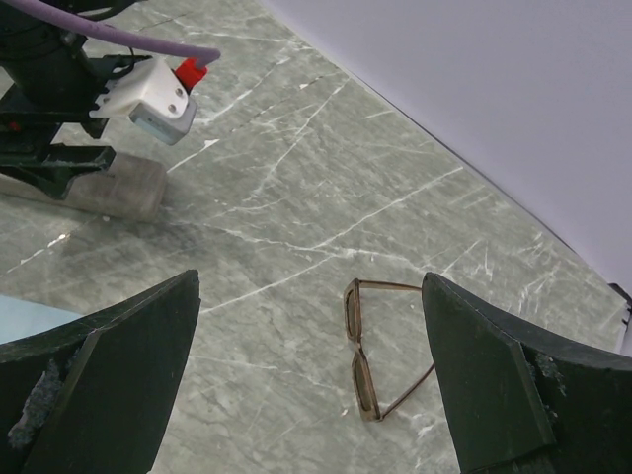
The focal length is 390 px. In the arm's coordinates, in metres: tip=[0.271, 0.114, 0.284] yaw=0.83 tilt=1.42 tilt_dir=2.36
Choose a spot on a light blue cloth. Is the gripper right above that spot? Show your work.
Light blue cloth: at (23, 318)
Spot straight below the gripper: (242, 394)
Gap right in the picture ≈ -0.208 m
Gap up in the picture ≈ 0.055 m
Picture right, in the arm's axes = (cos(yaw), sin(yaw)) = (cos(0.83), sin(0.83)) = (0.675, 0.738)
Picture up, in the arm's axes = (-sin(yaw), cos(yaw)) = (-0.738, 0.675)
Move = gap right * picture right + gap up * picture up = -0.208 * (0.675, 0.738) + 0.055 * (-0.738, 0.675) = (-0.181, -0.116) m
New position = tip + move = (0.271, 0.114) + (-0.181, -0.116) = (0.090, -0.002) m
Length of the move = sqrt((-0.181)^2 + (-0.116)^2) = 0.215 m
Lined up (within 0.02 m)? 0.215 >= 0.02, so no
